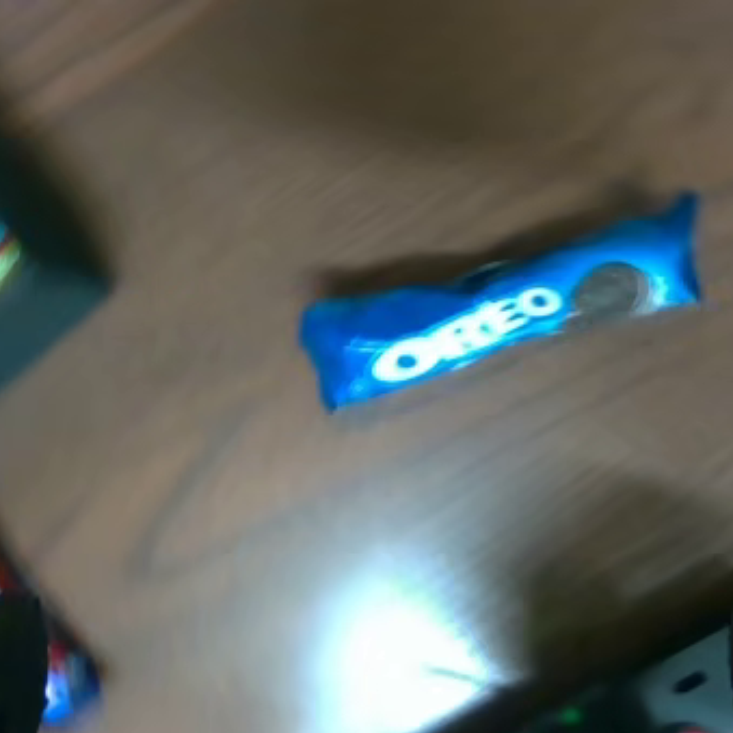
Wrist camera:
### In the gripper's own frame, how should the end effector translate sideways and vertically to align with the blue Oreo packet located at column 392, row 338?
0.5 cm to the right, 3.9 cm down.

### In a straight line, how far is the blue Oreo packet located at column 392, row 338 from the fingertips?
About 22.4 cm.

